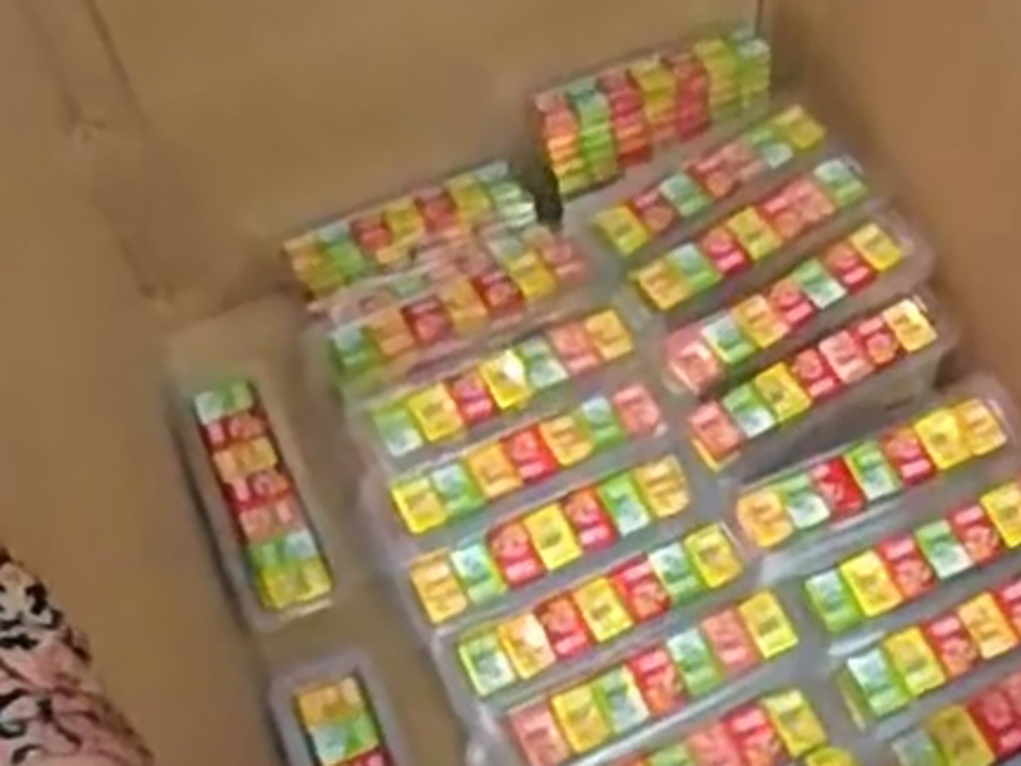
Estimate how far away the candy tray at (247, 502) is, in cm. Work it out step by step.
Edges: (211, 380), (298, 622)
Actual span ≈ 11.6 cm
Apparent span = sqrt((298 - 211)^2 + (622 - 380)^2) = 257 px
Focal length ≈ 1490 px
Distance from the camera = focal length * actual span / apparent span = 1490 * 11.6 / 257 = 67.3 cm
